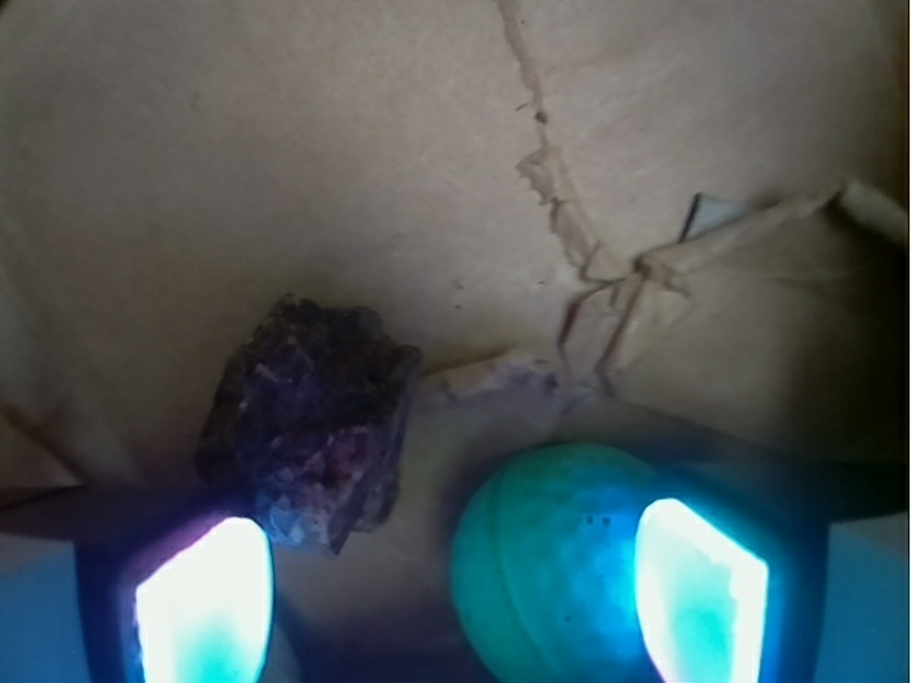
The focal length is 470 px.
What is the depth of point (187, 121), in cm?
7.2
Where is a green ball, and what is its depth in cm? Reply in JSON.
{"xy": [545, 537], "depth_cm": 7.6}
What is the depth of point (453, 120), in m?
0.075
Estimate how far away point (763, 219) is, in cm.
7.8
